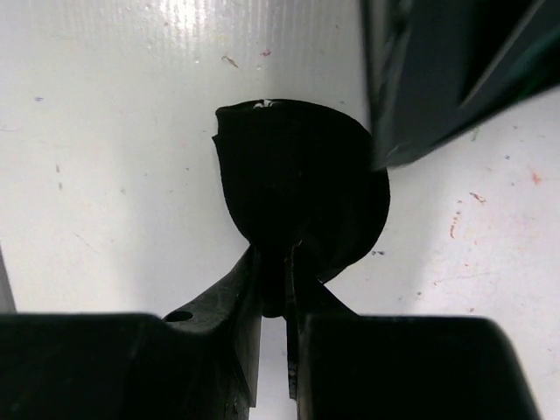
1. Does the table at (115, 175) fall at a range of less than 11 cm from the camera? (yes/no)
no
2. How far is the spot at pixel (344, 330) located from the table at (115, 175)? Tell me briefly.
Approximately 14.5 cm.
3. Tell me how far it is between the spot at pixel (256, 339) and the black sock at (297, 175). Tell me briefly.
About 6.1 cm.
4. Assess if the spot at pixel (256, 339) is at a larger distance from the camera than the spot at pixel (395, 37). (yes/no)
yes
5. What's the camera depth reading for the black sock at (297, 175)? Tell me briefly.
It's 13.1 cm away.
6. Can you tell how far the spot at pixel (330, 252) is from the camera? Tell me briefly.
Approximately 14.6 cm.
